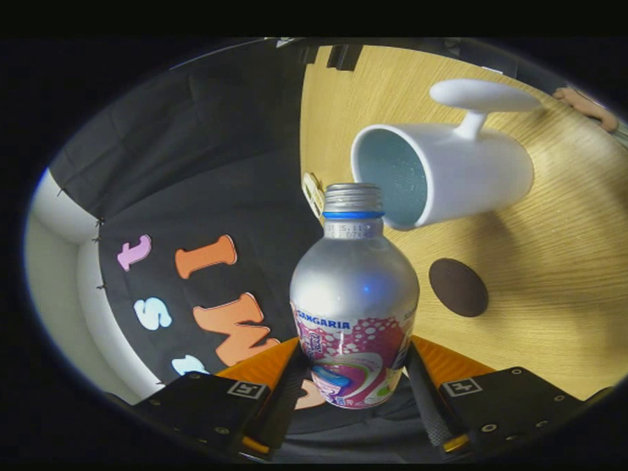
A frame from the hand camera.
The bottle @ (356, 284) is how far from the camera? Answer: About 9.0 centimetres.
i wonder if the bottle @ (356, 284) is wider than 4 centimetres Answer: Yes.
